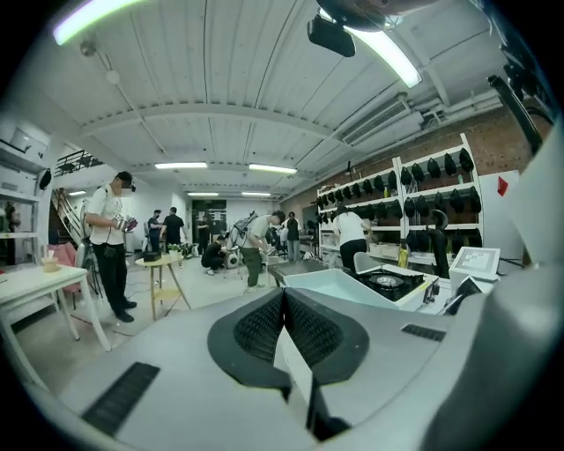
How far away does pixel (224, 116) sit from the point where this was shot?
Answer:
around 160.0 cm
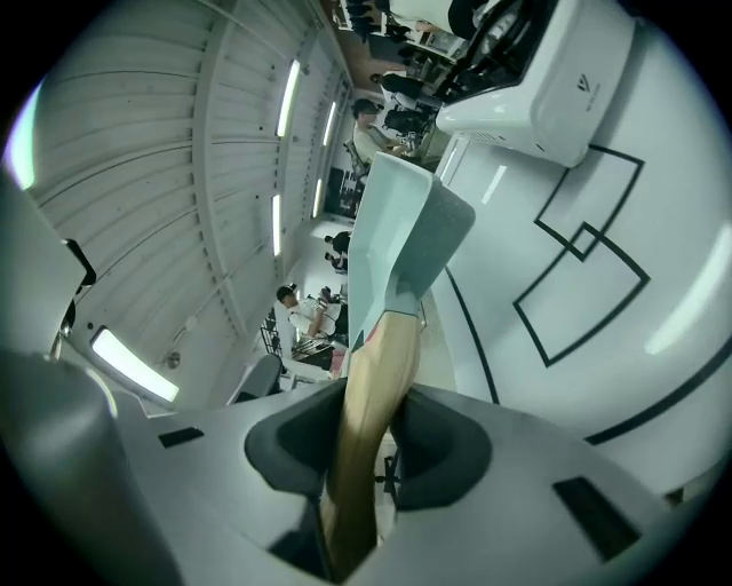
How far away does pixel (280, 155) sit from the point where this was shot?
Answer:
around 263.5 cm
